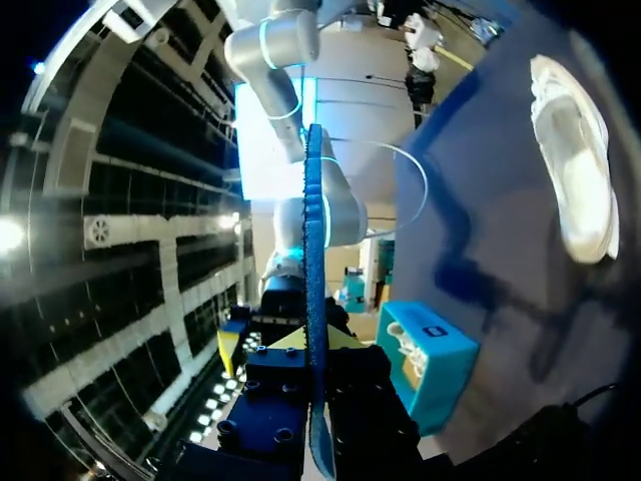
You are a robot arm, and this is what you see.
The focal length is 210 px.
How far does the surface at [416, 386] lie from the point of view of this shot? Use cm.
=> 54.7 centimetres
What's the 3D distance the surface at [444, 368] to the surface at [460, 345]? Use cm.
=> 6.3 centimetres
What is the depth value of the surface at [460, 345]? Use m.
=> 0.341 metres
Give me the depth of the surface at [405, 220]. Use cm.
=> 84.8 centimetres
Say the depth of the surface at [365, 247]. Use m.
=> 1.895 metres
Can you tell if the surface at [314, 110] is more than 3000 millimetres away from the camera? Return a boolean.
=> False
